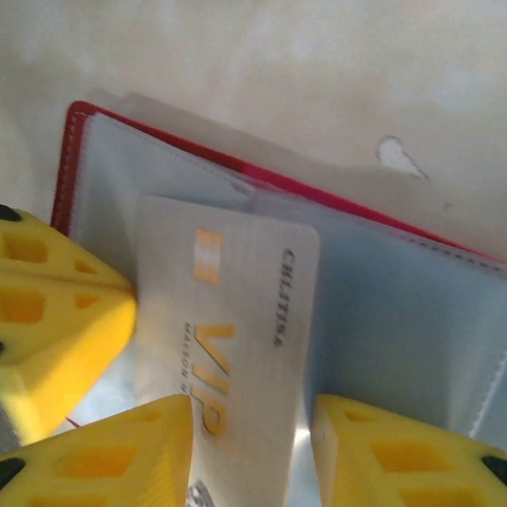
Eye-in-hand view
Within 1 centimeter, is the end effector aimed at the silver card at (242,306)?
No.
